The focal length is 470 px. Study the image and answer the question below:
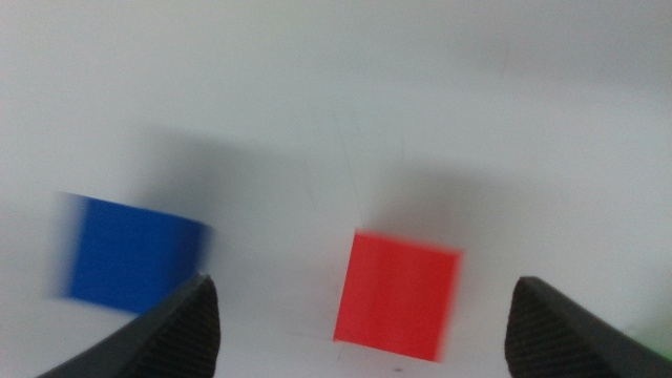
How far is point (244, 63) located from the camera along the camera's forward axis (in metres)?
0.258

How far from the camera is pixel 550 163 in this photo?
0.248 m

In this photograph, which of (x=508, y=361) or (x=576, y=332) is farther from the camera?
(x=508, y=361)

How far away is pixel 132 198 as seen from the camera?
0.253 m

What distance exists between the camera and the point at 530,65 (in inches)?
9.96

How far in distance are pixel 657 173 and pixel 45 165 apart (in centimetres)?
32.2

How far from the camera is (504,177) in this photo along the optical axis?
24.7 centimetres

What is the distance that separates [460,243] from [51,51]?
24.3 cm

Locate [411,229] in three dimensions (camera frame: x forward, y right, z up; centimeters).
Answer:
(24.5, 4.2, -2.0)

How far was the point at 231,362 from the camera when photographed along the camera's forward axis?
0.242 m

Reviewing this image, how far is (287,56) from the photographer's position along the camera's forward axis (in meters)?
0.258

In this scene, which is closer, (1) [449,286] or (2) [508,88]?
(1) [449,286]

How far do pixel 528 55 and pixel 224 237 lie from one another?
7.40 inches

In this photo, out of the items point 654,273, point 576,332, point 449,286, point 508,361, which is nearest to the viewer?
point 576,332

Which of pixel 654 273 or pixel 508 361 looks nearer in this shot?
pixel 508 361

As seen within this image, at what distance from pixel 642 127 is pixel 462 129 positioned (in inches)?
3.65

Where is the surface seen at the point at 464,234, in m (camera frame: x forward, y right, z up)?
(0.245, 0.070, -0.022)

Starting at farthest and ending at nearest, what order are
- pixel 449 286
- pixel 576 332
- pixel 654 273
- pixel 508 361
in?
pixel 654 273
pixel 449 286
pixel 508 361
pixel 576 332

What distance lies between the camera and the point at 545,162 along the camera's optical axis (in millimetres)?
248

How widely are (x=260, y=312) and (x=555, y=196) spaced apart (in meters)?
0.163

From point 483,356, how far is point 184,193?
17.5 centimetres

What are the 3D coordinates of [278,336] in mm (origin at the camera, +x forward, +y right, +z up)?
(242, -26, -74)

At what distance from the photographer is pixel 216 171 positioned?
25.3 cm
